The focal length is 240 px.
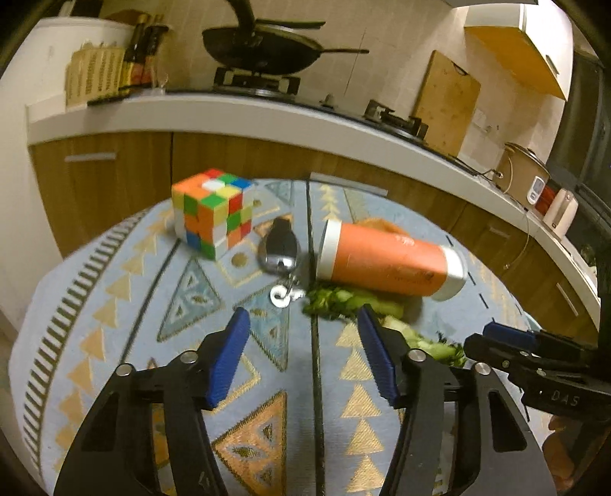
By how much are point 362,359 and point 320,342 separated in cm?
3.5

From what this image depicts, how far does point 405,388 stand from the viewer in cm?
6.3

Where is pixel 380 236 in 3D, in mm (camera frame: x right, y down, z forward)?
(59, -13, 177)

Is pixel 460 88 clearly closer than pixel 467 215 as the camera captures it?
No

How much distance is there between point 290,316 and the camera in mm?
174

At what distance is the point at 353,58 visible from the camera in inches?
25.43

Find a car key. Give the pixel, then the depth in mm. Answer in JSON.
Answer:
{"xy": [279, 248], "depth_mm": 209}

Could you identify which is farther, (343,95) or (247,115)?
(343,95)

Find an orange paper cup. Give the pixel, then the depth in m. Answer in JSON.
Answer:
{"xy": [386, 263], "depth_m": 0.168}

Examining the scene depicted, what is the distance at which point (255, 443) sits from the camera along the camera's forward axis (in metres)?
0.099

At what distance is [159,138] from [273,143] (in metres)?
0.182

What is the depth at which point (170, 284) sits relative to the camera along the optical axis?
0.166 metres

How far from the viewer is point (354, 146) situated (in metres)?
0.329

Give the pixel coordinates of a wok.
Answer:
[264, 50]

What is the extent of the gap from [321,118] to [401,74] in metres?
0.754

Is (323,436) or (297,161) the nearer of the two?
(323,436)

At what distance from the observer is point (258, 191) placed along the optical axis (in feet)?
0.992

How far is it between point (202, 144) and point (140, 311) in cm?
26.6

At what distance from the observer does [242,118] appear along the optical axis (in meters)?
0.281

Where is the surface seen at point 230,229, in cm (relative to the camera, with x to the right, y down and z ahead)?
(-6.6, -2.1, 19.8)
